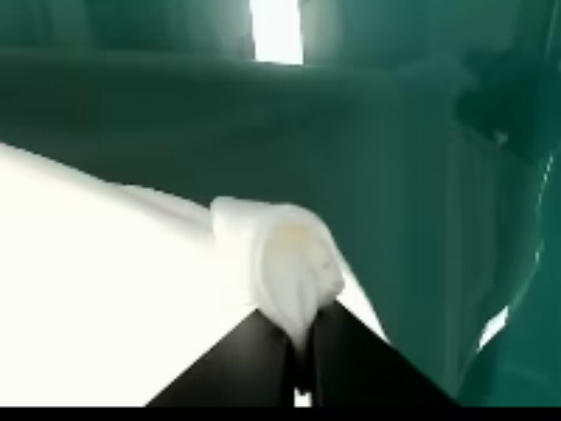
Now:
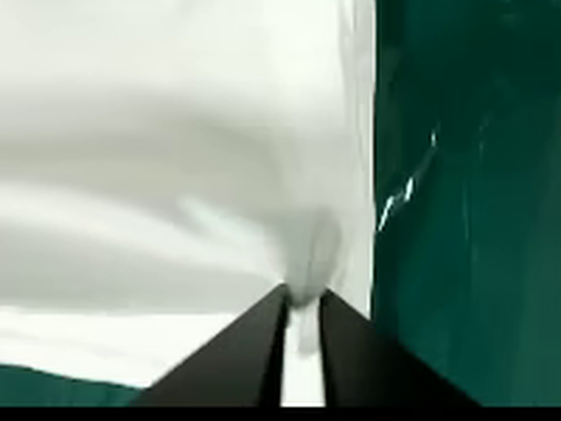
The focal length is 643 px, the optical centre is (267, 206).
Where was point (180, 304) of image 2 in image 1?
out of view
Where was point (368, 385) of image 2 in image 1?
on the gripper
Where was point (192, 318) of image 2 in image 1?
out of view
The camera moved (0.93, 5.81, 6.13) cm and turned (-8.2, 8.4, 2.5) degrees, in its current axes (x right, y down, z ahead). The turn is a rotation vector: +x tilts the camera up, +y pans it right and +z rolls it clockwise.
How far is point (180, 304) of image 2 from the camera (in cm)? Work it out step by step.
In image 1: out of view, so can't triangulate
Depth by eye ≈ 27.9 cm
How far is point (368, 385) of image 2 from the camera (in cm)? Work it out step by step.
In image 1: it moves with the camera, so can't triangulate
Depth by eye ≈ 11.0 cm
